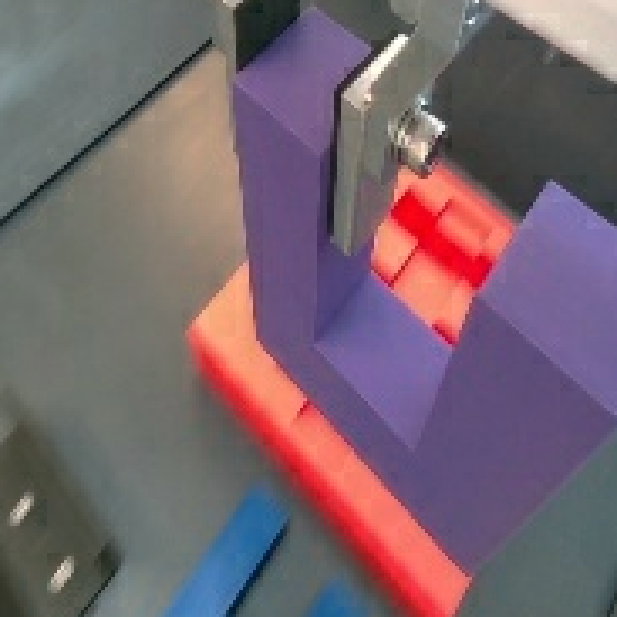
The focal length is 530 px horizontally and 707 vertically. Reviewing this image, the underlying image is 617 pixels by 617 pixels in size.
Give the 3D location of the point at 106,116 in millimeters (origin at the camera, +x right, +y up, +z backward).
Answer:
(-209, 149, -527)

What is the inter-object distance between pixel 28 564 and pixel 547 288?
38.2 centimetres

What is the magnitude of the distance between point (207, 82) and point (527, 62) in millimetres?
320

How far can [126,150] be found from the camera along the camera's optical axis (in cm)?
52.3

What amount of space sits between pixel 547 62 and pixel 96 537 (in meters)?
0.448

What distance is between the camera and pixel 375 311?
0.192 m

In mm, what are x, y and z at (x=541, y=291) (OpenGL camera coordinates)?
(48, 3, -111)

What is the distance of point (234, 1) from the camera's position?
0.129 m

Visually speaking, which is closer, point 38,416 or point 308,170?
point 308,170

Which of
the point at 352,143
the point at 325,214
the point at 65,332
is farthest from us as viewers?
the point at 65,332

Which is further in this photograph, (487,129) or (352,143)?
(487,129)

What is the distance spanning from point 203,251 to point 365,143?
0.381 m

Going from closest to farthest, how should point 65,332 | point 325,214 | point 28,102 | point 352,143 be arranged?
point 352,143 → point 325,214 → point 65,332 → point 28,102

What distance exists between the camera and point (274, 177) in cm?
14.3

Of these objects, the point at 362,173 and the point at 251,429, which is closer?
the point at 362,173

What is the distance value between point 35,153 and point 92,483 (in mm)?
254

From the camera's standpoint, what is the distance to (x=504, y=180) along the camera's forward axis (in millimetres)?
512

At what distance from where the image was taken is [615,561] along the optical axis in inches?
15.78

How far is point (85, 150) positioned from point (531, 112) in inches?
16.87

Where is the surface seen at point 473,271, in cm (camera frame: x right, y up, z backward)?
(13.8, 2.4, -44.7)

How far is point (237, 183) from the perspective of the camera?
51.5cm

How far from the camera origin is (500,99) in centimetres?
48.6

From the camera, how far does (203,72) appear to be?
0.572 metres
